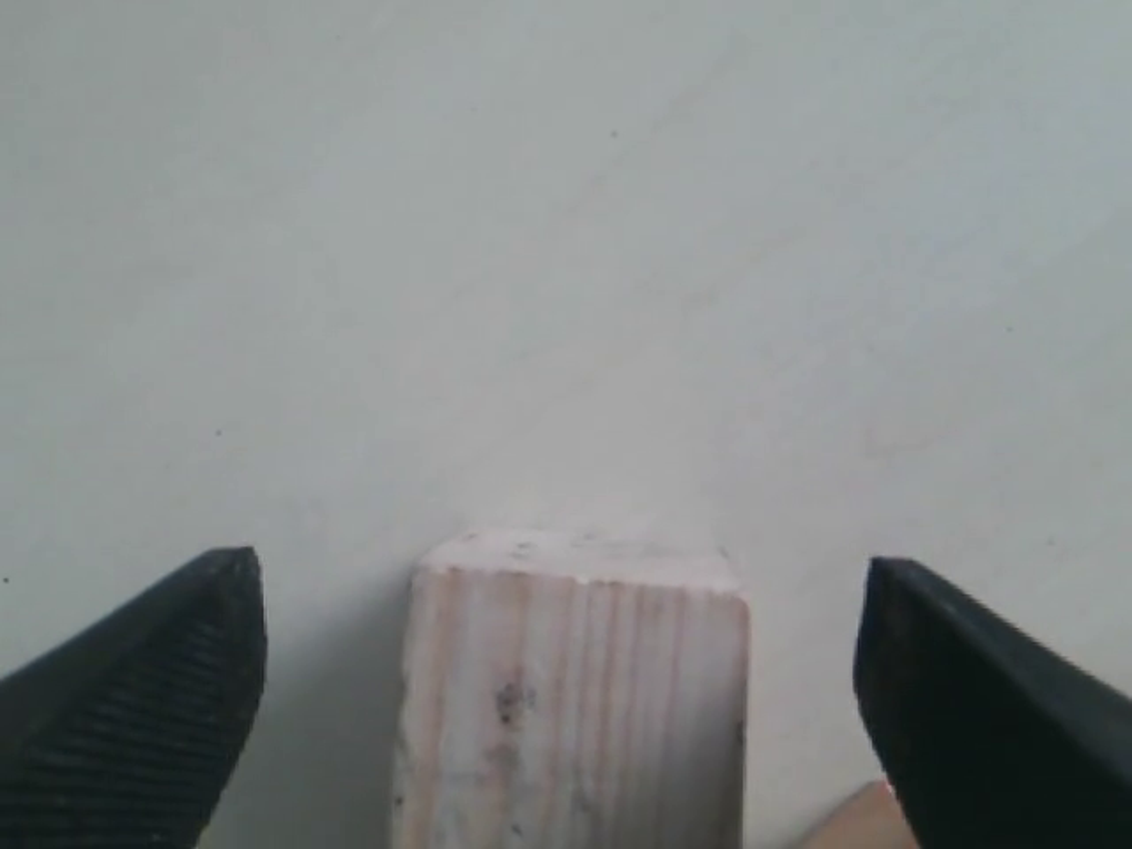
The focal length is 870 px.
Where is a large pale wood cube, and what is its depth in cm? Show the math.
Position in the image: (575, 708)
Endpoints: (407, 687), (744, 703)
Apparent span = √((744 − 407)² + (703 − 687)²) = 337 px
Real span ≈ 4.5 cm
Depth = focal length × real span ÷ apparent span = 870 × 4.5 ÷ 337 = 11.6 cm
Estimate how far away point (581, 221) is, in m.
0.169
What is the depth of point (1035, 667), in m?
0.088
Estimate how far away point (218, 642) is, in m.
0.104
